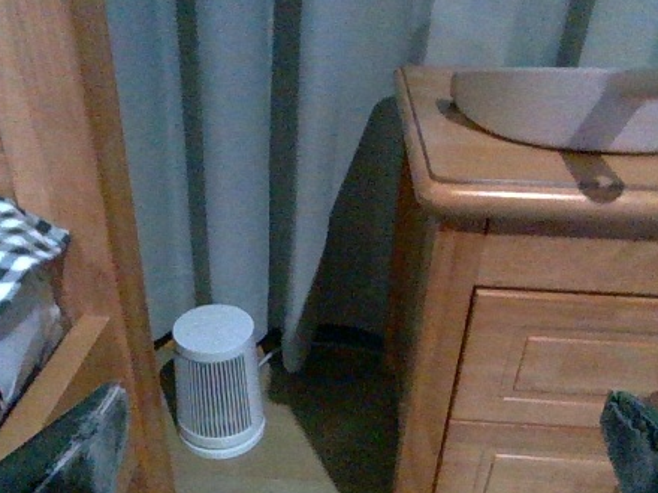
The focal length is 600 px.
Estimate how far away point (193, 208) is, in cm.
93.9
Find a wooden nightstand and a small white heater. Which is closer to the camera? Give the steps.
Wooden nightstand: pixel (561, 278), depth ≈ 46.9 cm
Small white heater: pixel (216, 363), depth ≈ 76.8 cm
Depths: 46.9 < 76.8
Answer: wooden nightstand
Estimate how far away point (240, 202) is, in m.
0.835
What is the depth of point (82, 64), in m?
0.360
